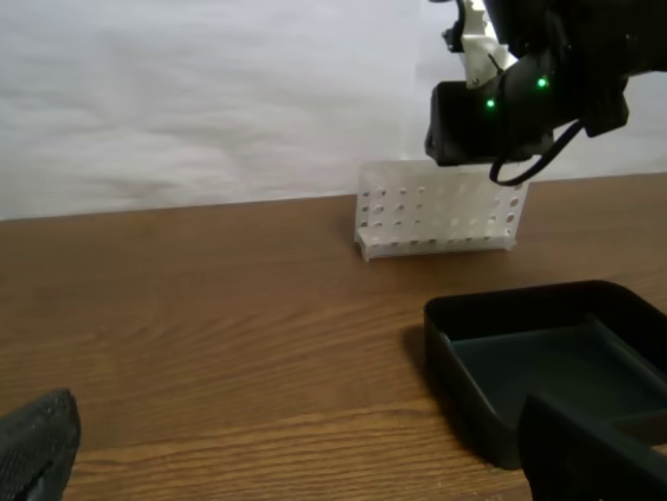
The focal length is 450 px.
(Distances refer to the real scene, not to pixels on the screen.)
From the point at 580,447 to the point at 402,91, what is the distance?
589mm

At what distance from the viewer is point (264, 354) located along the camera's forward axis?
1.200ft

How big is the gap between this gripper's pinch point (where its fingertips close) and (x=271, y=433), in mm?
223

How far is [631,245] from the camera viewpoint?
562mm

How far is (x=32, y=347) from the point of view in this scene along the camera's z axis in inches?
14.08

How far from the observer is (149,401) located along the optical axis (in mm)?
315

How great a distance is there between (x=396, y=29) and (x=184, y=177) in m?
0.334

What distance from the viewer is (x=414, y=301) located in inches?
17.39

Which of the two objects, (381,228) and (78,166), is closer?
(381,228)

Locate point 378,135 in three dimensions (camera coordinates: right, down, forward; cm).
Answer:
(6.2, -16.0, 63.6)

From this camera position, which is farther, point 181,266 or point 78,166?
point 78,166

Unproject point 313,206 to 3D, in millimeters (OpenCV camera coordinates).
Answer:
(-29, -61, 625)

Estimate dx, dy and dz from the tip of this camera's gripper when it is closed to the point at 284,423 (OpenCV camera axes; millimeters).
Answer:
(-26, 83, 210)

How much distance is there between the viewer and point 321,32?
1.806 ft

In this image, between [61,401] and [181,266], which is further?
[181,266]

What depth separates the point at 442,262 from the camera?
50.9 centimetres

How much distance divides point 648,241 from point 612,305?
0.236 metres

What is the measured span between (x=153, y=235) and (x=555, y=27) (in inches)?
17.67

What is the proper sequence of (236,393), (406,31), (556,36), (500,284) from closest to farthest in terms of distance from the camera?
(556,36), (236,393), (500,284), (406,31)

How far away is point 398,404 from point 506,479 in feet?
0.265

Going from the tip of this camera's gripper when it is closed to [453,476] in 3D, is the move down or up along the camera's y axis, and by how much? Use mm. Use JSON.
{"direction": "down", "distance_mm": 103}

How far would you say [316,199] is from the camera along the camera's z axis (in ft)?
2.133

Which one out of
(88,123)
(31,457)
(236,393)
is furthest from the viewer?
(88,123)

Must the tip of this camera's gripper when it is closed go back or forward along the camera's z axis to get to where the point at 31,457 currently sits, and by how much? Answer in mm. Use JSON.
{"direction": "back", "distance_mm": 19}

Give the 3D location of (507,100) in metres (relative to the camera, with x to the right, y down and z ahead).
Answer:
(0.128, -0.110, 0.343)

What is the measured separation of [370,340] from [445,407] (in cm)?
8.4

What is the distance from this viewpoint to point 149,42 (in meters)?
0.508
